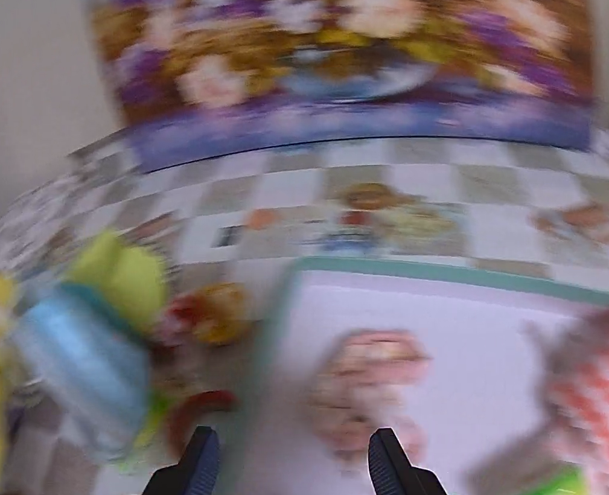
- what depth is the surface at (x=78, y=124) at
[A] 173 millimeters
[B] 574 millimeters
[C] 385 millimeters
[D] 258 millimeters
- [B]
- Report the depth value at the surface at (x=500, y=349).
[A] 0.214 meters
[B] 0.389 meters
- [A]
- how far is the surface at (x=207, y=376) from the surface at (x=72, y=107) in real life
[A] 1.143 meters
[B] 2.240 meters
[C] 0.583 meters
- [C]
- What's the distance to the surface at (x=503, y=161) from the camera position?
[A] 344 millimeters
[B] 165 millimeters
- [A]
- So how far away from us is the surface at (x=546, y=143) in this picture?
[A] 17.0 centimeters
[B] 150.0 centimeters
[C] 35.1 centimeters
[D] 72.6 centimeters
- [C]
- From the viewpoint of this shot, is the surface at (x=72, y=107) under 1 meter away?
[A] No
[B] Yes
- [B]
